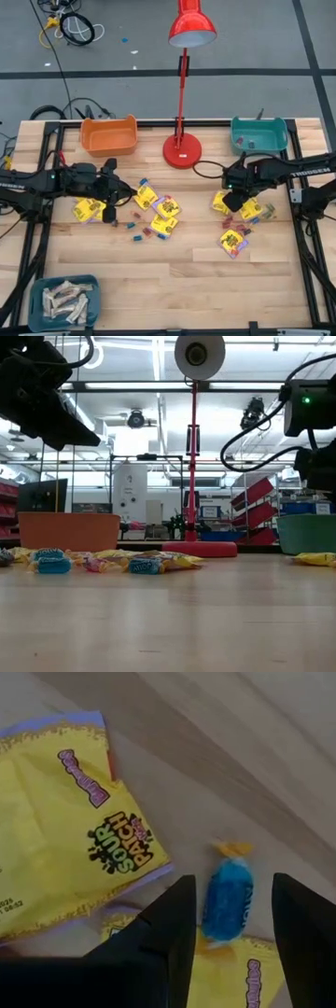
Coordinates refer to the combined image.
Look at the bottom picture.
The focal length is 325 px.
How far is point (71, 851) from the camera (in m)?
0.118
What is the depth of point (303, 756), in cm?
13.5
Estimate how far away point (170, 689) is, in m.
0.127
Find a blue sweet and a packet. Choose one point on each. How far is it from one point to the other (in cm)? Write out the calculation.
Blue sweet: pixel (227, 897), depth ≈ 13.1 cm
Packet: pixel (14, 824), depth ≈ 11.6 cm
Difference across the image ≈ 8.3 cm
Depth difference = 13.1 - 11.6 = 1.5 cm
Distance = sqrt(difference across the image^2 + depth difference^2) = sqrt(8.3^2 + 1.5^2) = 8.4 cm
